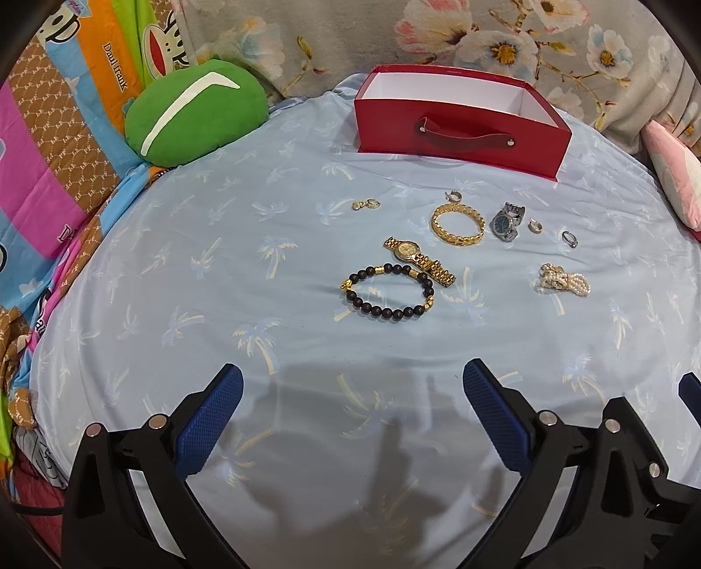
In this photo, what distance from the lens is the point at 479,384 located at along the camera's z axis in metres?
0.09

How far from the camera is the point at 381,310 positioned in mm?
204

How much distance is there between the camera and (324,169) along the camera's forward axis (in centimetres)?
35.4

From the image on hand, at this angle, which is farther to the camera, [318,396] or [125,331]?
[125,331]

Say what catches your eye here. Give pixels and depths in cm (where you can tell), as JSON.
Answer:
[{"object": "open red box", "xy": [460, 127], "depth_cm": 30.4}, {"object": "gold chain bracelet", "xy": [458, 224]}, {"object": "gold watch", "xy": [418, 258], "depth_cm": 23.2}, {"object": "silver watch", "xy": [507, 221], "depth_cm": 23.5}, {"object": "silver ring", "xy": [569, 238]}, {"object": "green plush cushion", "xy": [197, 111], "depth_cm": 43.4}]

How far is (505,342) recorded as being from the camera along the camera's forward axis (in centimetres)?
17.8

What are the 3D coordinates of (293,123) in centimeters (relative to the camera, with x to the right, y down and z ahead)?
(-11.7, -33.1, 47.7)

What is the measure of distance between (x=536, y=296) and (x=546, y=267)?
39 millimetres

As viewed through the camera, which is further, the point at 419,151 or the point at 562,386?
the point at 419,151

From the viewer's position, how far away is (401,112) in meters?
0.31

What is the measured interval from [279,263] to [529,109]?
0.55m

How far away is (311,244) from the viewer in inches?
10.33

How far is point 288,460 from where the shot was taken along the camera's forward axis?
0.14 meters

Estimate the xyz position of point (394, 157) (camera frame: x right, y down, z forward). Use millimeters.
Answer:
(64, -184, 357)

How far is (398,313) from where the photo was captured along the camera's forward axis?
19.9cm

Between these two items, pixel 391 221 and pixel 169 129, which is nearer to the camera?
pixel 391 221

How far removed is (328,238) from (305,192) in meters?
0.10

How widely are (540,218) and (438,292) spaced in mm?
183
